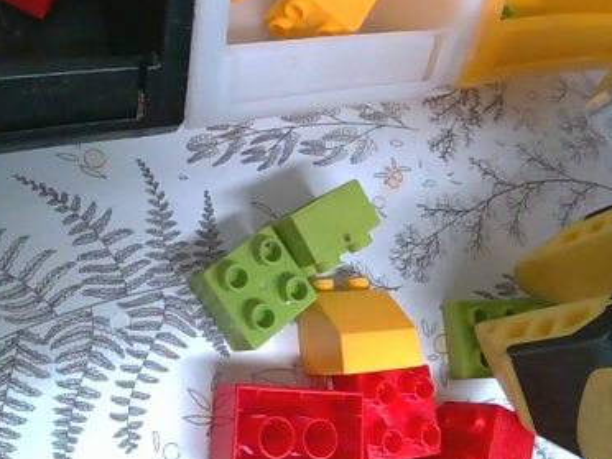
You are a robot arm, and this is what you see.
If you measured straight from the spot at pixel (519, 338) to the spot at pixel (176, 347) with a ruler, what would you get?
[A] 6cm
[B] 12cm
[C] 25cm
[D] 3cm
B
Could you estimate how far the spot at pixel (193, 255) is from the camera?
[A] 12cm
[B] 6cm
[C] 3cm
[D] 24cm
D
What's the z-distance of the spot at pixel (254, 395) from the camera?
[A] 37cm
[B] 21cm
B
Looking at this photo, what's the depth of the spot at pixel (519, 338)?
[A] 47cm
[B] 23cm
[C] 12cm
B
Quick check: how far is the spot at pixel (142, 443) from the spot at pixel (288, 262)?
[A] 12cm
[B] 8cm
B
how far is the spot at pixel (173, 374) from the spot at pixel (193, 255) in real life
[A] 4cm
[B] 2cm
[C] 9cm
A
